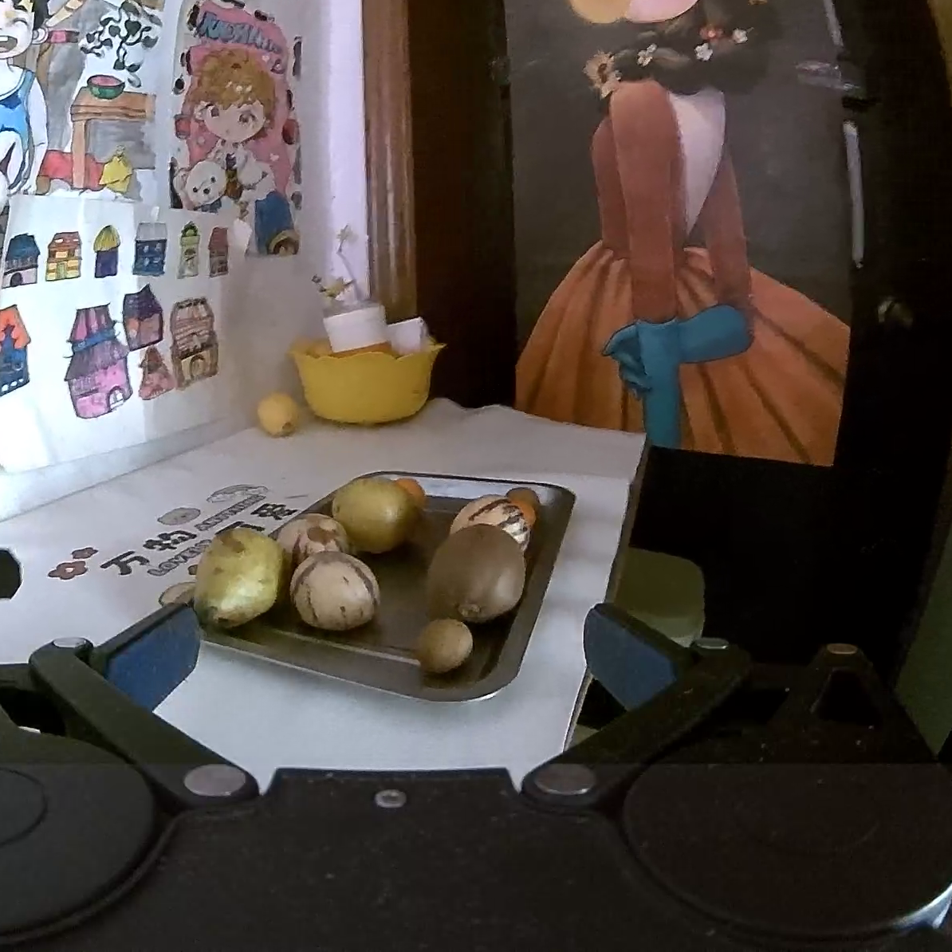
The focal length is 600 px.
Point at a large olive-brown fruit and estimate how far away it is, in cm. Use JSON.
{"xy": [477, 572], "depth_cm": 31.6}
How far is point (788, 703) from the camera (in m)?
0.06
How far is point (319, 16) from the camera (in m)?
0.76
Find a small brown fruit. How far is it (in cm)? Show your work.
Location: (445, 643)
Edges: (418, 647), (473, 647)
Size in pixels = 473 - 418 = 55 px
Physical size: about 2.7 cm
Distance from the camera = focal length * physical size / size in pixels = 600 * 2.7 / 55 = 29.5 cm
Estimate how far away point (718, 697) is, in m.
0.07
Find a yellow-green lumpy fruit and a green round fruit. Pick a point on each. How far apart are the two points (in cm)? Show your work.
Yellow-green lumpy fruit: at (239, 578), depth: about 31.8 cm
Green round fruit: at (375, 514), depth: about 41.2 cm
Difference in the image plane: about 7.8 cm
Depth difference = 41.2 - 31.8 = 9.4 cm
Straight-line distance = sqrt(difference in the image plane^2 + depth difference^2) = sqrt(7.8^2 + 9.4^2) = 12.2 cm
